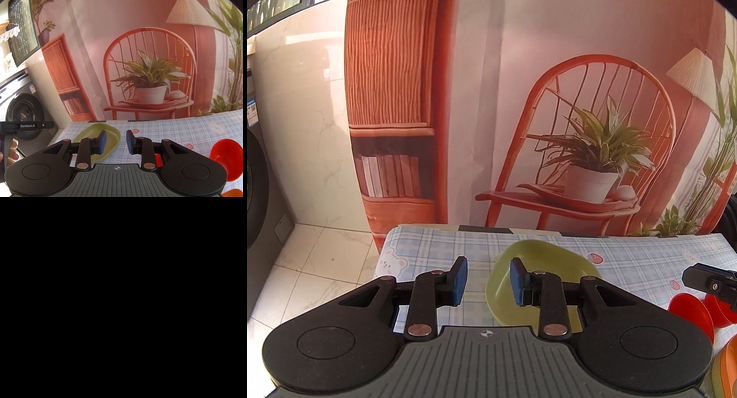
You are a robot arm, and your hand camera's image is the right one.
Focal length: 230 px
* **closer one (point <316, 194>, point <662, 204>):** point <662, 204>
* **the table at <430, 245> camera depth:** 0.338 m
* **point <628, 313> distance to camera:** 0.059 m
* **farther one between point <344, 307> and point <420, 269>:** point <420, 269>
* **point <459, 242> range from camera:** 0.356 m
* **3D dist the table at <430, 245> to point <344, 307>:** 0.284 m
* **direct distance point <459, 242>–point <385, 200>:** 0.253 m
* **viewer distance to point <385, 200>:** 0.501 m
